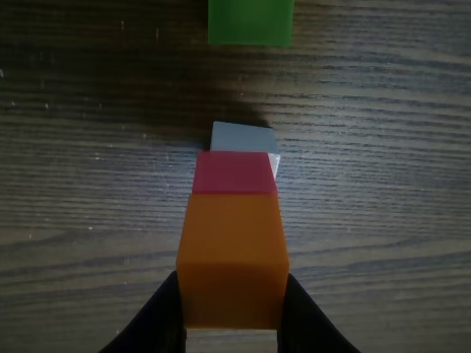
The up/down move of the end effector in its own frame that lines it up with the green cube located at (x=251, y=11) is 7.4 cm up.
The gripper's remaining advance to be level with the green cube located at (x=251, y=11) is 3.7 cm.
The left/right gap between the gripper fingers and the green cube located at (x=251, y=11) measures 0.4 cm right.
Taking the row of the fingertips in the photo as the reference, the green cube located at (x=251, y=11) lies above it.
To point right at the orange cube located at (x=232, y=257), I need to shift 0.2 cm right and 2.1 cm up.
